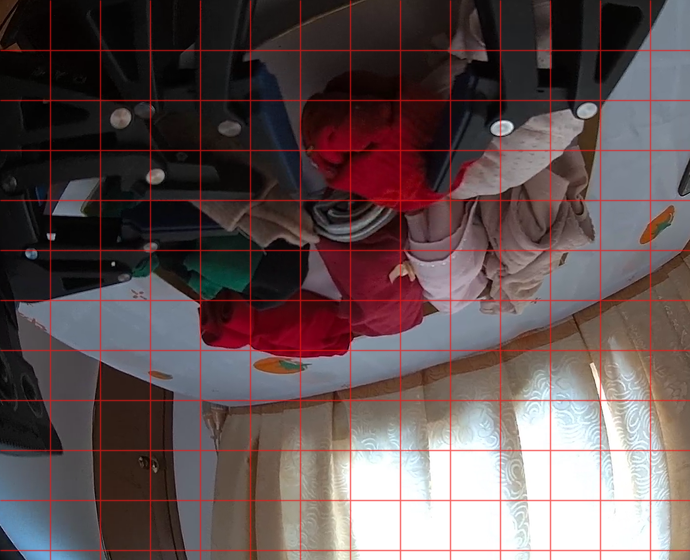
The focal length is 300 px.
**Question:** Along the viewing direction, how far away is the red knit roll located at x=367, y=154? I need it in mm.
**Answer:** 97 mm

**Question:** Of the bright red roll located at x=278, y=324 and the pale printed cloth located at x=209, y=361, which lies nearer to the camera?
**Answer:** The bright red roll

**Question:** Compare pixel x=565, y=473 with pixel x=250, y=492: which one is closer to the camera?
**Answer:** Pixel x=565, y=473

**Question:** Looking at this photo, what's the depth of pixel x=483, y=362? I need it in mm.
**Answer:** 508 mm

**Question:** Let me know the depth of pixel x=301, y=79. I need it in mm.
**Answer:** 116 mm

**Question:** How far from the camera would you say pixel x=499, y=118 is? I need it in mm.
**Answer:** 61 mm

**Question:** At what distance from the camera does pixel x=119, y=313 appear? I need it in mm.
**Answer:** 261 mm

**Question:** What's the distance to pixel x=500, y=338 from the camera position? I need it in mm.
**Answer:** 457 mm

